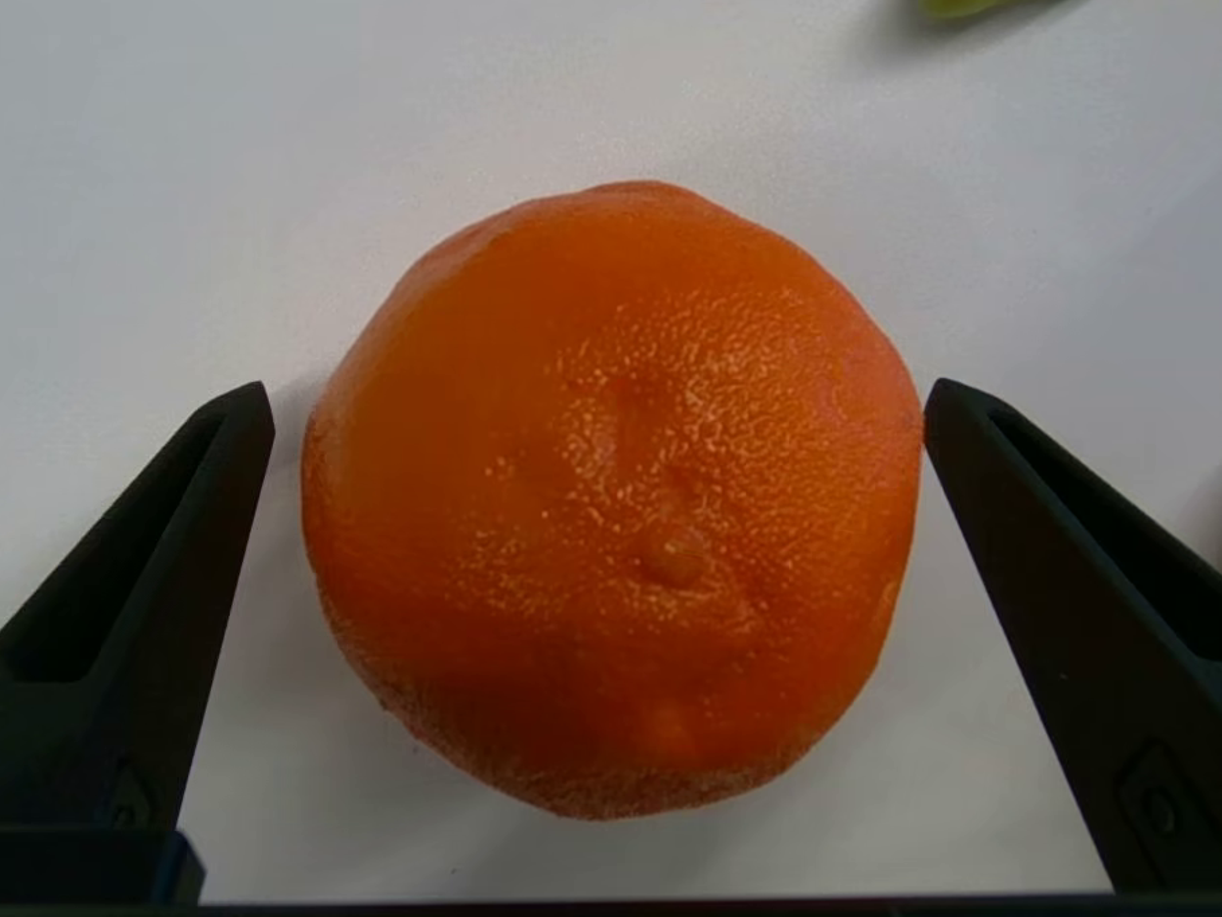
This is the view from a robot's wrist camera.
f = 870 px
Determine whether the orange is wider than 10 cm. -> no
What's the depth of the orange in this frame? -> 7.7 cm
